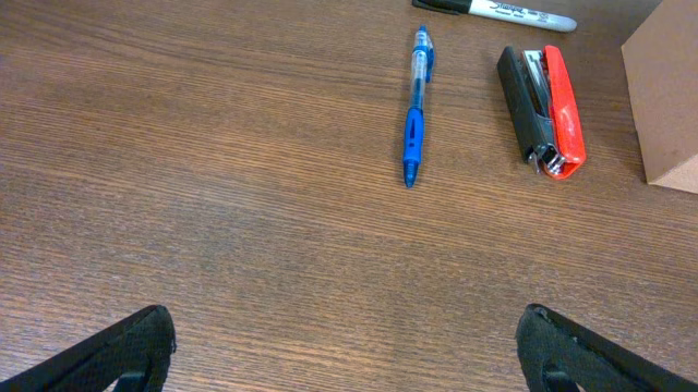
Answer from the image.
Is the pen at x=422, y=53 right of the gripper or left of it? right
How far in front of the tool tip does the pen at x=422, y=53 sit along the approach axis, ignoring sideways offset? about 8 inches
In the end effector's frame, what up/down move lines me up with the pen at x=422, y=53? up: 2 inches
